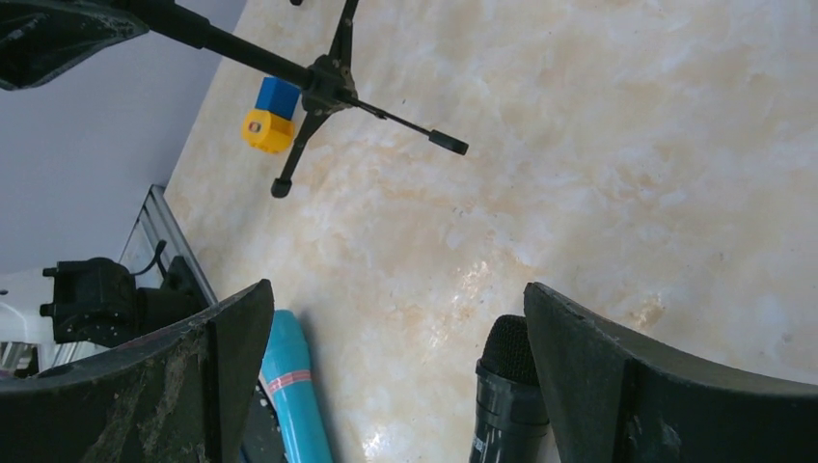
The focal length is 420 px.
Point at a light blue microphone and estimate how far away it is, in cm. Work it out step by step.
Location: (285, 364)
Endpoints: (267, 394), (312, 384)
Apparent size = sqrt((312 - 267)**2 + (394 - 384)**2) = 46 px
Physical size ~ 3.8 cm
Distance from the camera = focal length * physical size / apparent size = 420 * 3.8 / 46 = 34.7 cm
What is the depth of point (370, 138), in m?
0.392
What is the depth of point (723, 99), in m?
0.220
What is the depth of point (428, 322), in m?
0.313
